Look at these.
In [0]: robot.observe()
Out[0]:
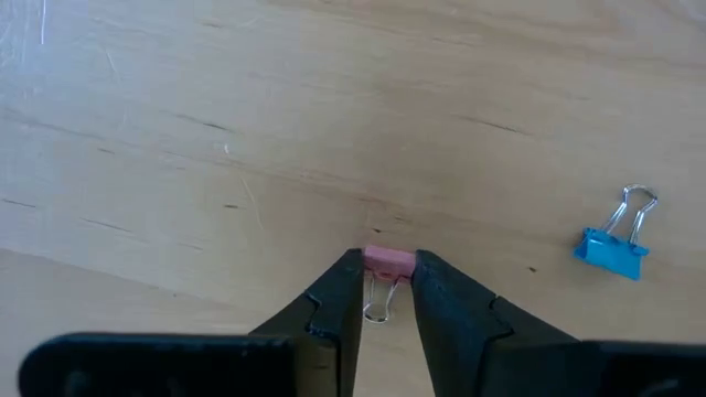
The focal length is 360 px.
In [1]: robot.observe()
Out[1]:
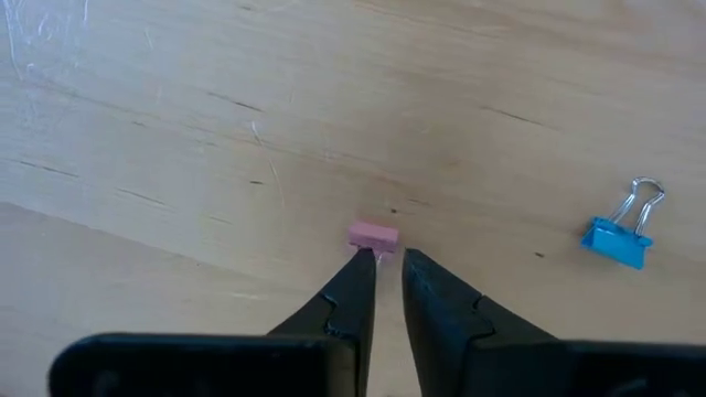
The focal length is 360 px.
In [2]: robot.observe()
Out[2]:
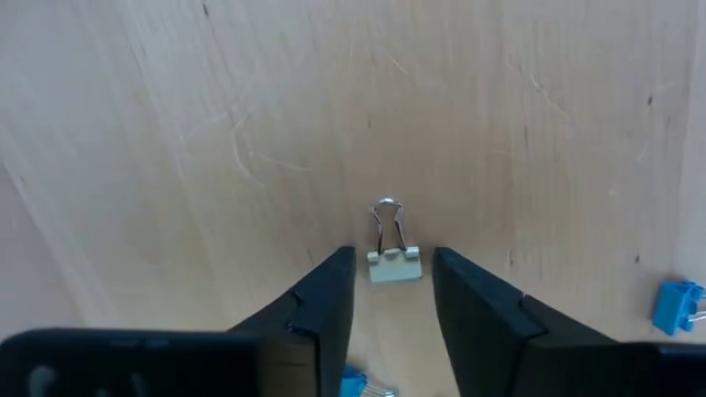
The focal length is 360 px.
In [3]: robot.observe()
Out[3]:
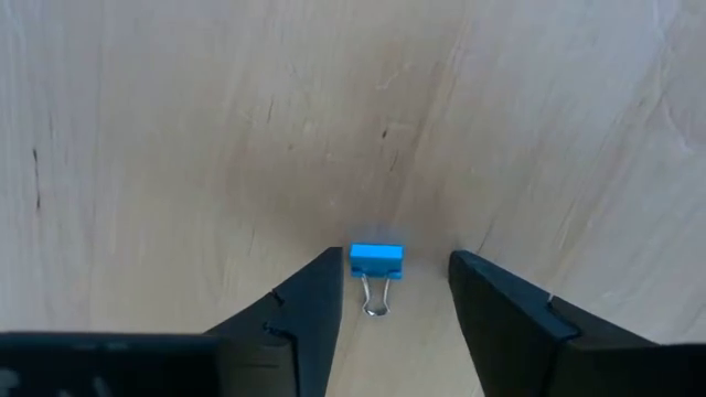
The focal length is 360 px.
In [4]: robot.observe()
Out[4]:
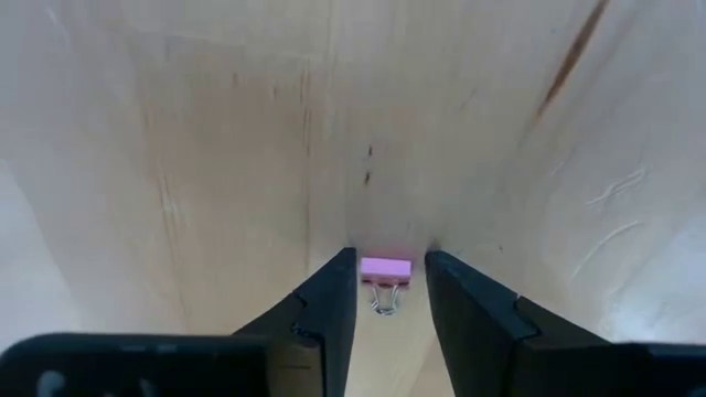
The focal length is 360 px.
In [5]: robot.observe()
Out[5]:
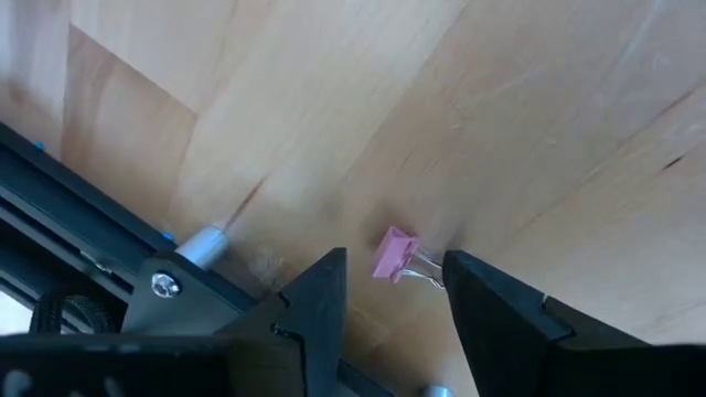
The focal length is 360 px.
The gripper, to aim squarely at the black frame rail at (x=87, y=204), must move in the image up.
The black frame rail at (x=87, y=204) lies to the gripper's left.
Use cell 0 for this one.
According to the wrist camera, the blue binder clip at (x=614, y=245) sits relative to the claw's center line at 12 millimeters up.
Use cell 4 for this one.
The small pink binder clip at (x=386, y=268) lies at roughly 108 millimeters from the camera.
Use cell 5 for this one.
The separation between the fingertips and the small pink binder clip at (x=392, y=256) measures 7 millimeters.
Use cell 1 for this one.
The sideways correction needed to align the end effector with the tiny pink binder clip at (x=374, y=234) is 4 millimeters left.
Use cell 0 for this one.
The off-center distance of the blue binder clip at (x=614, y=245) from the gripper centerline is 60 millimeters right.
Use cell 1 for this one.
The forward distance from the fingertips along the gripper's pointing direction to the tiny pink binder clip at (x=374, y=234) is 10 millimeters.
